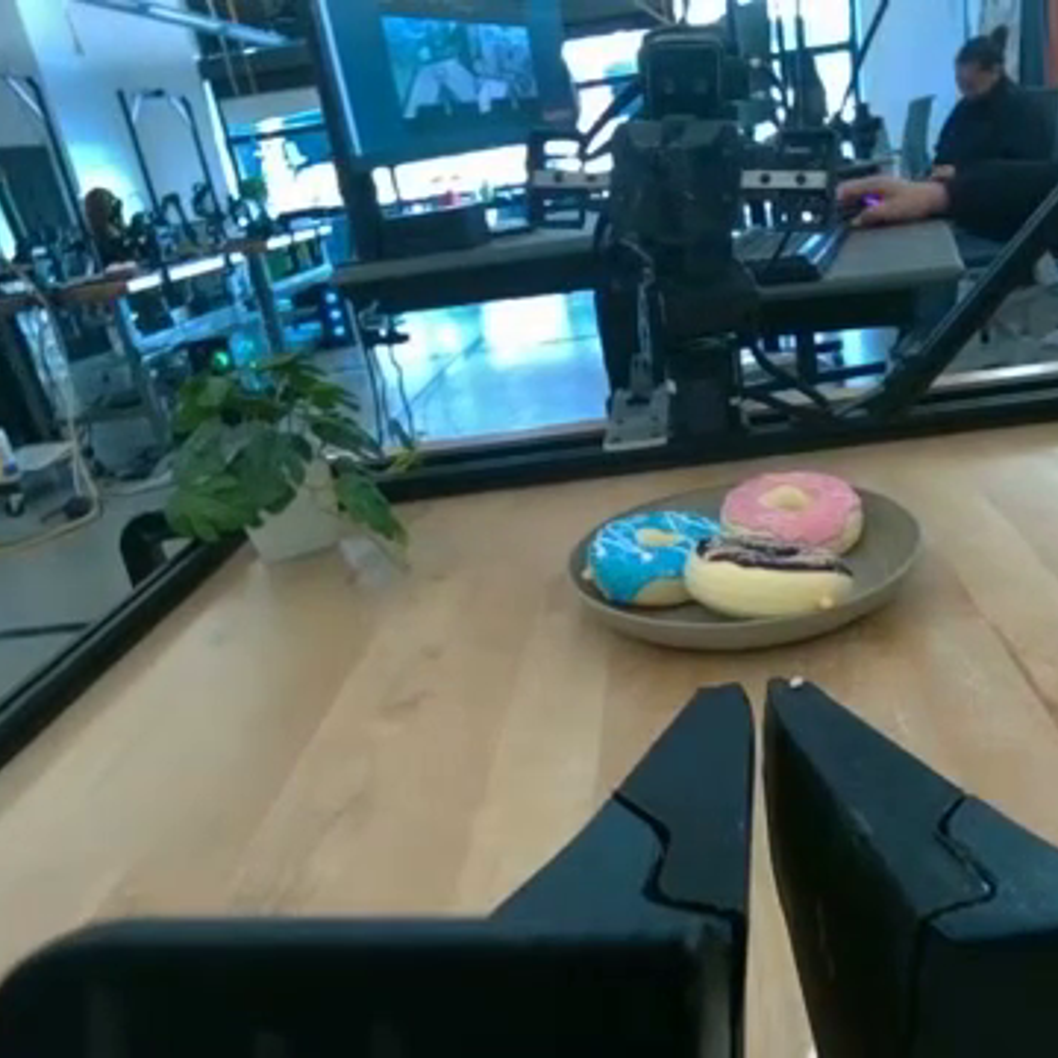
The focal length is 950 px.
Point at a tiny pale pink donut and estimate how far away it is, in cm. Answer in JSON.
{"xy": [797, 509], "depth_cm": 52.7}
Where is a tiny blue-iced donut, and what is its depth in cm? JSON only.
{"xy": [633, 562], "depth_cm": 49.6}
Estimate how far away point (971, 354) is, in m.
0.793
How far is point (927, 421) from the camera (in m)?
0.713
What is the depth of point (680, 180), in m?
0.527
